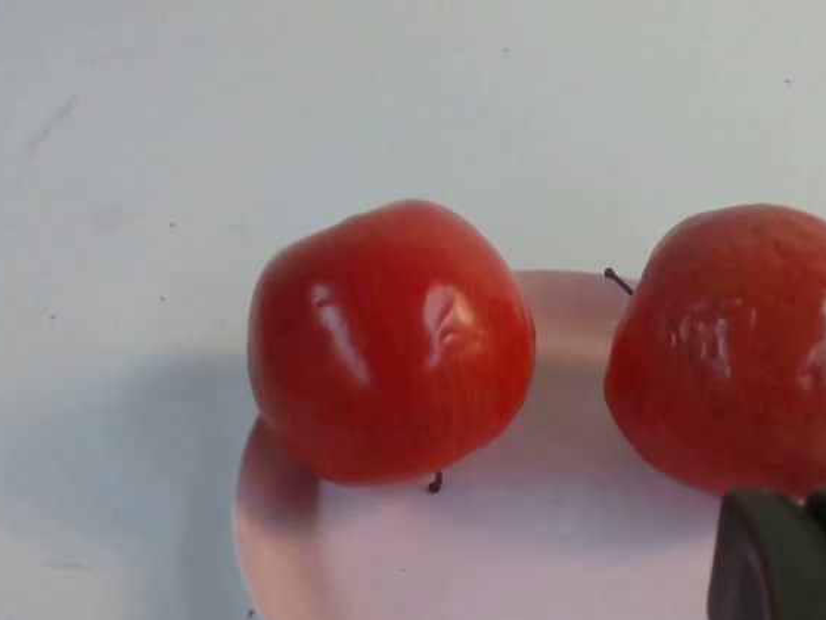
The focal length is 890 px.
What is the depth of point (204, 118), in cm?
44.4
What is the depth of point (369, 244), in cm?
21.3
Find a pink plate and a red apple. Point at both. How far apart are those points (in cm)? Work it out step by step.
Pink plate: pixel (543, 583), depth ≈ 24.6 cm
Red apple: pixel (763, 350), depth ≈ 19.6 cm
Gap in the image plane ≈ 7.7 cm
Depth gap = 24.6 − 19.6 = 5.0 cm
Straight-line distance = √(gap in the image plane² + depth gap²) = √(7.7² + 5.0²) = 9.2 cm
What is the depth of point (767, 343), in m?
0.196
